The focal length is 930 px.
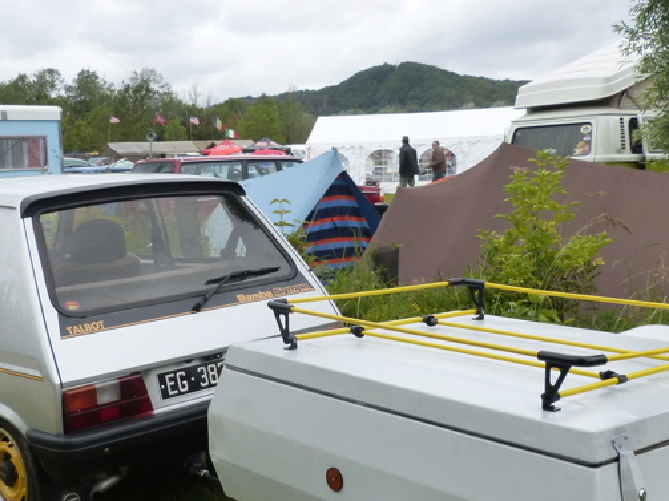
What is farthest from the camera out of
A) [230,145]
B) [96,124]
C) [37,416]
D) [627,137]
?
[96,124]

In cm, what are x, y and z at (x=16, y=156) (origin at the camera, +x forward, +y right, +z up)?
(1727, -592, 175)

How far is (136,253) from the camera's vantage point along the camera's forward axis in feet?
14.8

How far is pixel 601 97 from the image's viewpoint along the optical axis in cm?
1378

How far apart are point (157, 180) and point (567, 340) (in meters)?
2.24

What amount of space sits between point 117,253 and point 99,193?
298mm

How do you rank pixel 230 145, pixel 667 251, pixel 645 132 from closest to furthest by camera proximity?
pixel 667 251, pixel 645 132, pixel 230 145

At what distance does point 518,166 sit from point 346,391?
5372 millimetres

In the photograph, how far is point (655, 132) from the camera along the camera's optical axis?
9.31 meters

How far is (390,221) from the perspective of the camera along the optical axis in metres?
8.70

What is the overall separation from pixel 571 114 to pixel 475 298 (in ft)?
32.6

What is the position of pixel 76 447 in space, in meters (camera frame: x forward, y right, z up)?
(3.76, -1.07, -0.81)

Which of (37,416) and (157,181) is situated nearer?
(37,416)

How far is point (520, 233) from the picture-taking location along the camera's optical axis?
635 cm

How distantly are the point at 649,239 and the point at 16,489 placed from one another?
4.80 m

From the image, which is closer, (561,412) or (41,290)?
(561,412)

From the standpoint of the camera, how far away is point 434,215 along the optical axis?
8.34 meters

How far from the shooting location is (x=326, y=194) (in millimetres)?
10034

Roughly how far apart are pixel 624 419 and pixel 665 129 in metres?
7.39

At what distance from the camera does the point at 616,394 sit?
2.62 metres

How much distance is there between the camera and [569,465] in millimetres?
2263

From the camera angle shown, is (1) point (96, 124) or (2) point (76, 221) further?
(1) point (96, 124)

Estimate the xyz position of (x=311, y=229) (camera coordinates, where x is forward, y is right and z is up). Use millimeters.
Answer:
(9770, -243, 213)
